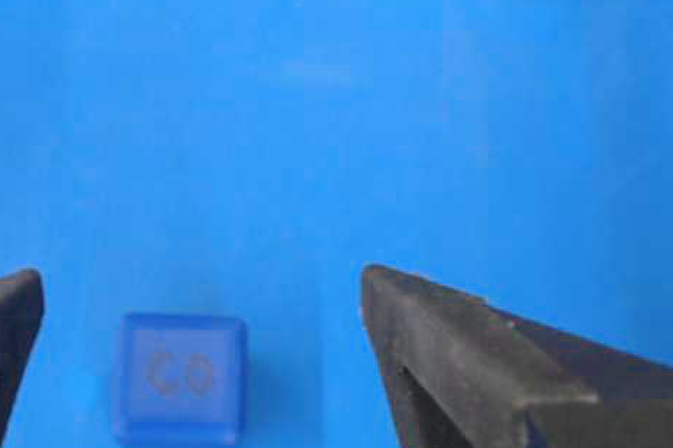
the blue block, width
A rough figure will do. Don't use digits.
Four centimetres.

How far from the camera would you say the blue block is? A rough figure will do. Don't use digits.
Twenty-eight centimetres.

